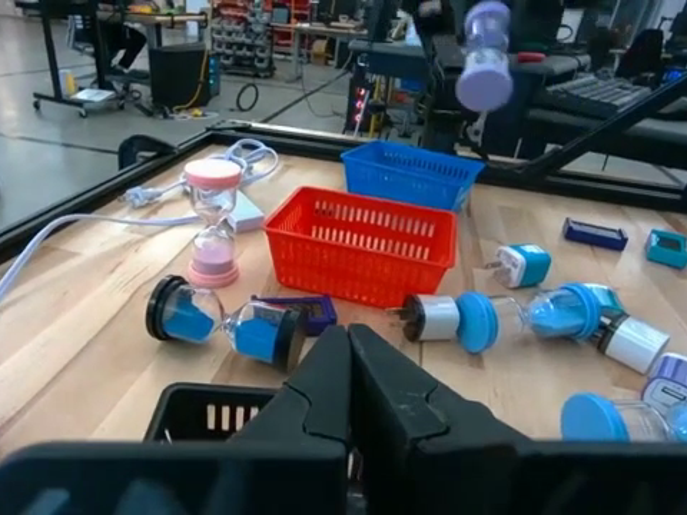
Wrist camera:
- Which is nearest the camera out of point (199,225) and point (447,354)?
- Of the two, point (199,225) and point (447,354), the one nearest the camera is point (447,354).
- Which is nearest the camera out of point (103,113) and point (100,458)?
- Of the two, point (103,113) and point (100,458), the one nearest the camera is point (100,458).
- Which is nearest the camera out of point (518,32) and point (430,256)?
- Of the two, point (518,32) and point (430,256), the one nearest the camera is point (430,256).
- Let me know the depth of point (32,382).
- In camera coordinates, point (32,382) has a depth of 27 cm.
